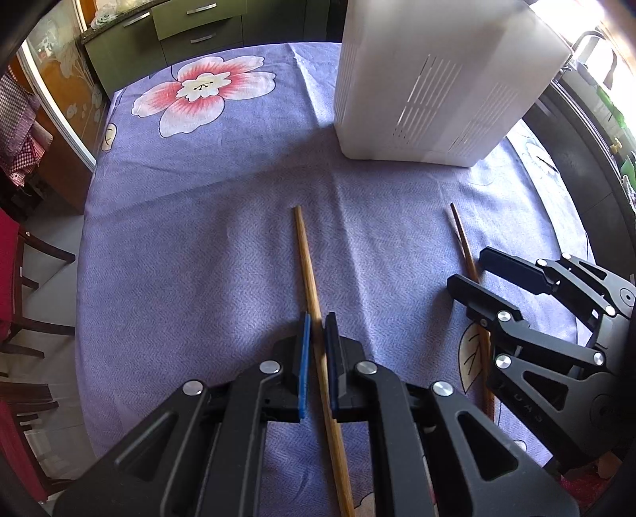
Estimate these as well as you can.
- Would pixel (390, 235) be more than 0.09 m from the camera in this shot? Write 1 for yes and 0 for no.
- 1
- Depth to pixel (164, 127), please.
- About 0.169 m.
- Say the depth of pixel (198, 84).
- About 0.194 m.
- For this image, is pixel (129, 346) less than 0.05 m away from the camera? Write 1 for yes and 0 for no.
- 0
